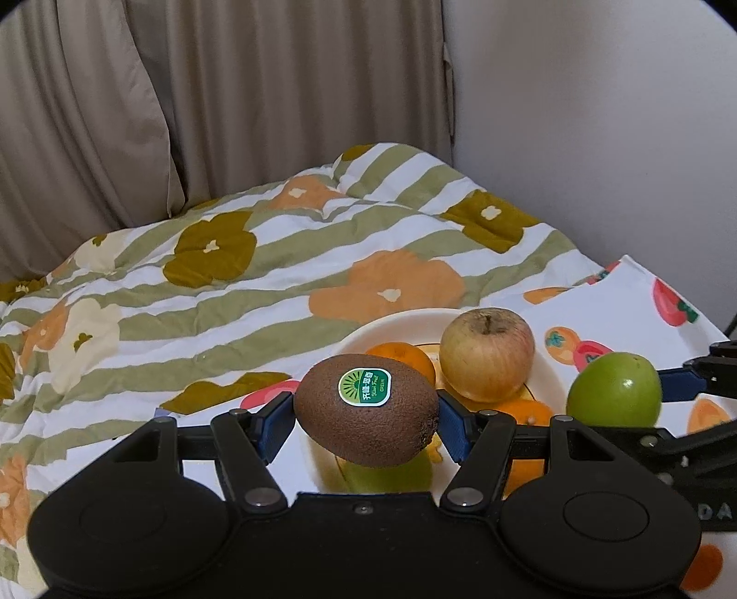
how wide would u say the brown kiwi is
[centimetres]
5.8 cm wide.

What's the length of the vector from the green apple near column 617, row 390 to the brown kiwi near column 369, row 435? [centimetres]
Close to 11.4 cm.

